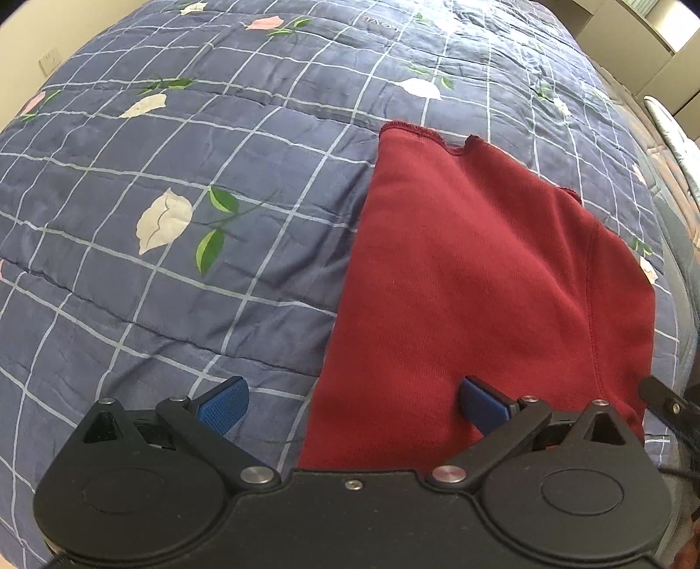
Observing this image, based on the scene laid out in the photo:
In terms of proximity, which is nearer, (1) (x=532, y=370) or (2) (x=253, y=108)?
(1) (x=532, y=370)

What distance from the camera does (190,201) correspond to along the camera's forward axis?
209mm

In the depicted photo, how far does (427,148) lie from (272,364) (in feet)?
0.59

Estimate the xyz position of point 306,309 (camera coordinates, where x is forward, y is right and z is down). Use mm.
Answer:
(209, -31, 5)

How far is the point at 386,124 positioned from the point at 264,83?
0.488ft

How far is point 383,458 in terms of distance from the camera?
0.13 meters

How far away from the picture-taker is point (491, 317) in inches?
6.56

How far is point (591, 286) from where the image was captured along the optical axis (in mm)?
193

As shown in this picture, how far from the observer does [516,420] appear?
81 mm

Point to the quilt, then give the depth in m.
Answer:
[175, 153], 0.219 m

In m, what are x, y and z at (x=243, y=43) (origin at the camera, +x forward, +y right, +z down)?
(0.279, -0.130, -0.303)

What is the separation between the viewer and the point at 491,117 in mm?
296

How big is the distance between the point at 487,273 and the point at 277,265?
0.13 metres

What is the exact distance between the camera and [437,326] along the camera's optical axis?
15.9 centimetres

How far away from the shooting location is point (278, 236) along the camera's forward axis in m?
0.22

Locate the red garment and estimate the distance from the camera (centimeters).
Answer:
(477, 285), 16.9 centimeters

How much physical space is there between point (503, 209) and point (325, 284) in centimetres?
13.5

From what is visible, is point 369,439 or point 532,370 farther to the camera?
point 532,370

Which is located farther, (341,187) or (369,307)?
(341,187)
